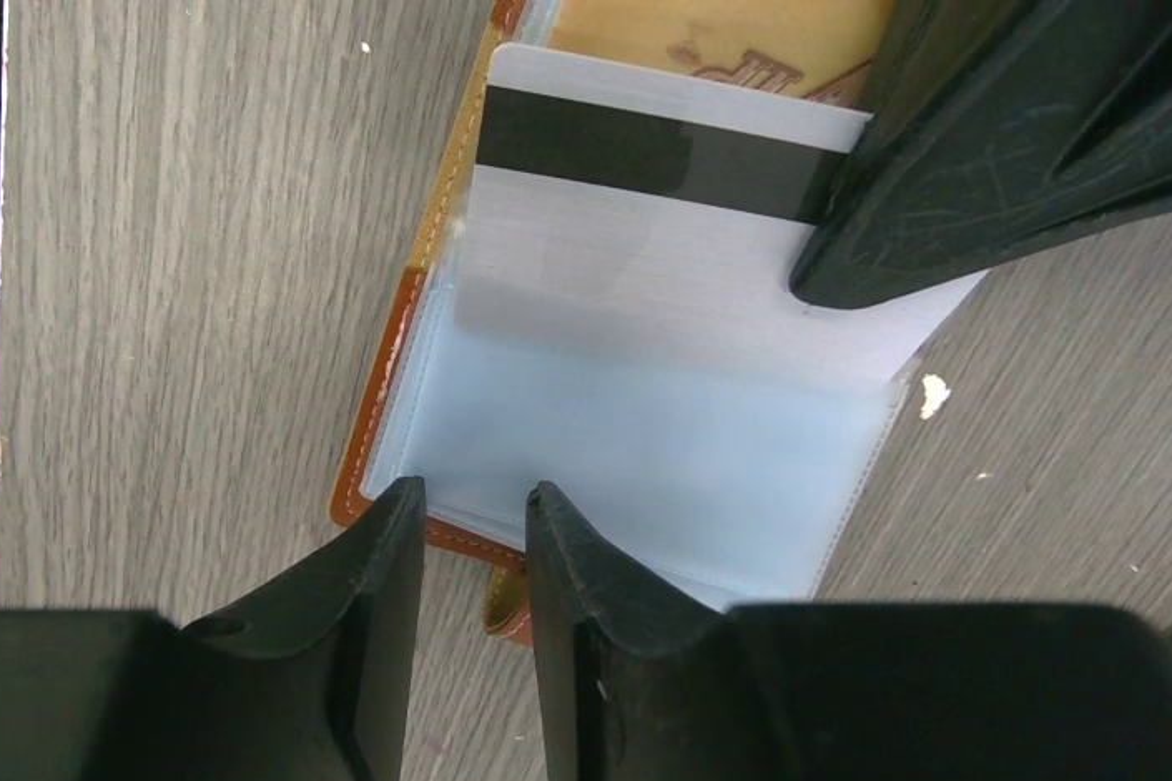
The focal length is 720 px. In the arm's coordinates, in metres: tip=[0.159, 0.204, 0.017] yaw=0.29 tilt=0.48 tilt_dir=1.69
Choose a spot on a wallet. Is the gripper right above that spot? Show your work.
Wallet: at (609, 358)
Where the gripper would land: (470, 494)
Offset right in the image ≈ 0.028 m
Offset up in the image ≈ 0.029 m
Image right, in the arm's axes = (cos(yaw), sin(yaw)) = (cos(0.29), sin(0.29)) = (0.958, 0.286)
Image up, in the arm's axes = (-sin(yaw), cos(yaw)) = (-0.286, 0.958)
Move = offset right × image right + offset up × image up = 0.028 × (0.958, 0.286) + 0.029 × (-0.286, 0.958) = (0.019, 0.036) m
New position = tip + move = (0.159, 0.204) + (0.019, 0.036) = (0.178, 0.240) m
Length of the move = √(0.019² + 0.036²) = 0.041 m
Lined up (within 0.02 m)? 0.041 ≥ 0.02, so no
